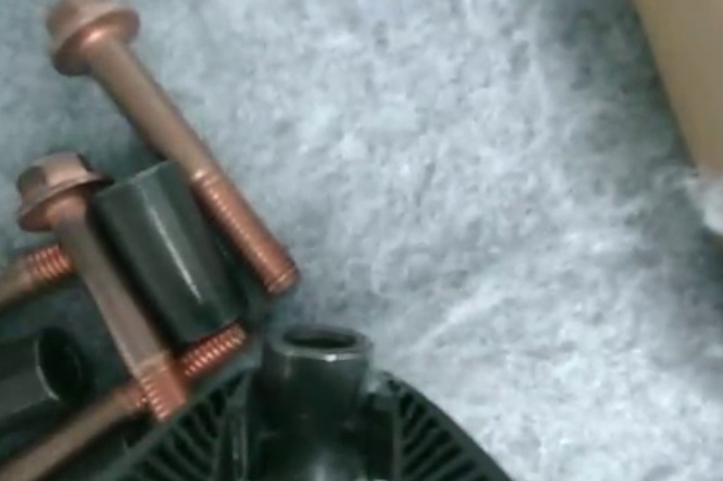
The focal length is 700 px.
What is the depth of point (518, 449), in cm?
14.2
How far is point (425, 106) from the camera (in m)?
0.148
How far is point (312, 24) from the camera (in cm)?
15.3
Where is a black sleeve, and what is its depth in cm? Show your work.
Position in the image: (169, 269)
Edges: (130, 177), (210, 331)
Apparent size = sqrt((210 - 130)**2 + (331 - 177)**2) = 174 px
Real size ~ 3.3 cm
Depth = focal length * real size / apparent size = 700 * 3.3 / 174 = 13.3 cm
